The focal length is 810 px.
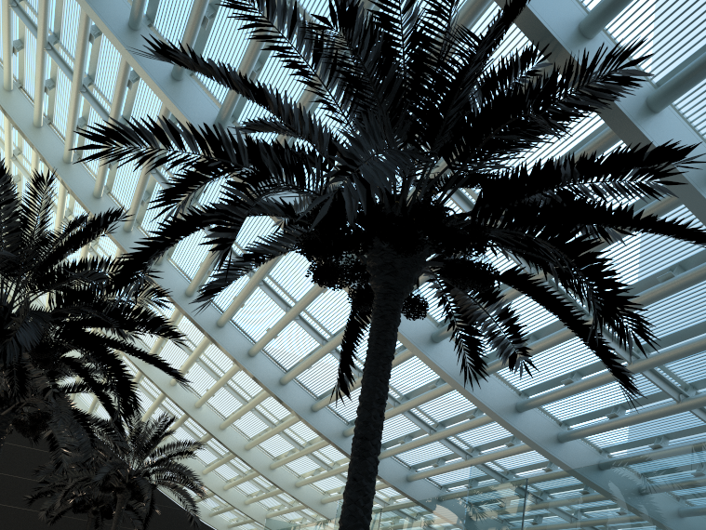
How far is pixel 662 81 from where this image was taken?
825 cm

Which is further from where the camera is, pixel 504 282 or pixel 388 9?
pixel 504 282

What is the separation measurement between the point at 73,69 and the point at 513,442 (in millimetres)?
10544

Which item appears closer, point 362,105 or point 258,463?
point 362,105

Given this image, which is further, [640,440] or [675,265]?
[640,440]

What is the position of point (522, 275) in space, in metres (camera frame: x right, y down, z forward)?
(1.51, 0.10, 7.23)

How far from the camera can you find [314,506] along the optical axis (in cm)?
2396

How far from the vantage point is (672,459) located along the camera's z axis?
4750mm

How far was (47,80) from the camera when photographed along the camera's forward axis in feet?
57.3

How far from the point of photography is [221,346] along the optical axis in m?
18.3

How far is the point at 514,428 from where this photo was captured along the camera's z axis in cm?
1337

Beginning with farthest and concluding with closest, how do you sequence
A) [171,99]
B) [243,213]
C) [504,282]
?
[171,99], [504,282], [243,213]

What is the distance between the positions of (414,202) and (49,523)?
97.0 feet

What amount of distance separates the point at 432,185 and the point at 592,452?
7852mm

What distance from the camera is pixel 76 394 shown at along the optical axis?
113 ft

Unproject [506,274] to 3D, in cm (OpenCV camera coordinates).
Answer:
(138, 9, 731)

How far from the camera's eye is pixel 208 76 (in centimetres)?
678

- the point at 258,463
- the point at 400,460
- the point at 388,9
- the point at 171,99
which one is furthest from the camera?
the point at 258,463

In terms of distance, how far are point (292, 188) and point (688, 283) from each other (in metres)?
5.28

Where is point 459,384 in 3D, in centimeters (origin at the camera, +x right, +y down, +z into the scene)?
(176, 197, 1326)

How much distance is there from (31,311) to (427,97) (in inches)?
243

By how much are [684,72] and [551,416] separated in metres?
7.58

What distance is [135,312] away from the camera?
40.2ft
